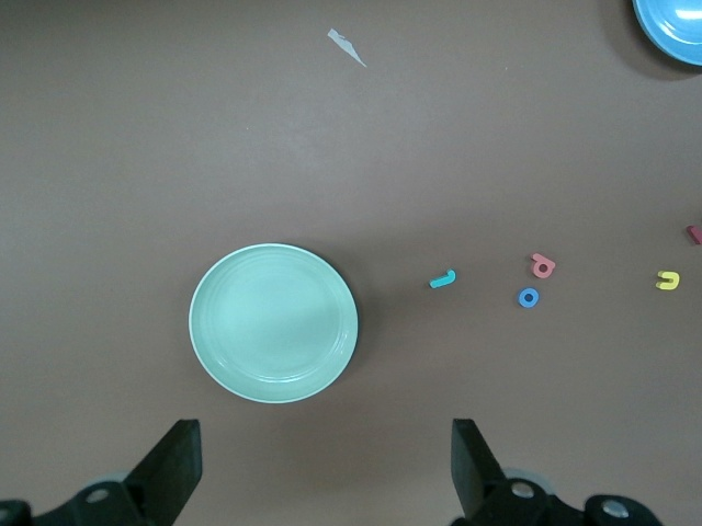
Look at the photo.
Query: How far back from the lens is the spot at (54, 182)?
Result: Maybe 47.8 centimeters.
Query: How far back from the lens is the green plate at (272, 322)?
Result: Maybe 52.1 centimeters.
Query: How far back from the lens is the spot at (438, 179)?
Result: Maybe 50.2 centimeters.
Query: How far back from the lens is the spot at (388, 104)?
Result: Maybe 48.1 centimeters.
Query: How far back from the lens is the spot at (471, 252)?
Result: Maybe 52.2 centimeters.
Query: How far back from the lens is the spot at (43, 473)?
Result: Maybe 54.9 centimeters.
